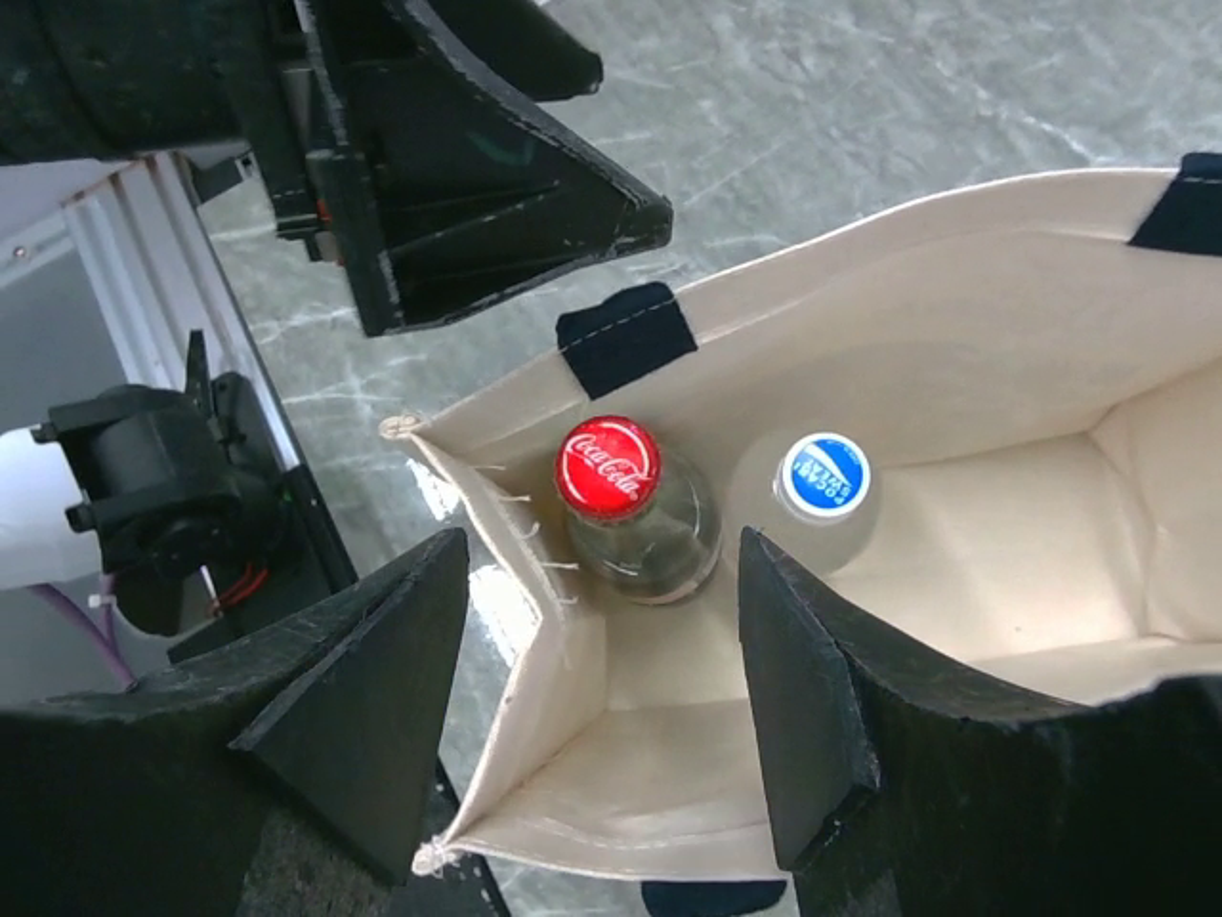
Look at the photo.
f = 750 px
Question: With x increasing to the right across the image, is the x-coordinate of the red Coca-Cola cap near <611, 467> less than that of the blue cap near <823, 474>?
Answer: yes

Question: To bring the blue cap near <823, 474> toward the red Coca-Cola cap near <611, 467>, should the gripper drag it rightward in the image?
Answer: no

